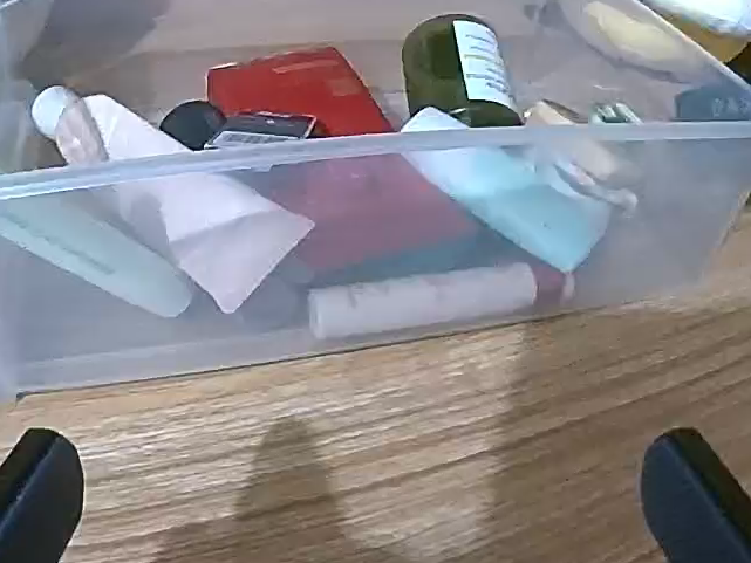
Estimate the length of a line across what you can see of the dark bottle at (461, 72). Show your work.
Actual size ≈ 3.8 cm
Opposite edges: (405, 79), (505, 67)
Size in the image = √((505 − 405)² + (79 − 67)²) = 101 px
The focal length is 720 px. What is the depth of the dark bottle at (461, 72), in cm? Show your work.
Distance from the camera = focal length × actual size ÷ size in the image = 720 × 3.8 ÷ 101 = 27.1 cm
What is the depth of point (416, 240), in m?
0.18
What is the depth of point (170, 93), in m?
0.30
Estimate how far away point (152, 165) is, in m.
0.15
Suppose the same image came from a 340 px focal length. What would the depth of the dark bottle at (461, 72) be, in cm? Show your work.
Distance from the camera = focal length × actual size ÷ size in the image = 340 × 3.8 ÷ 101 = 12.8 cm
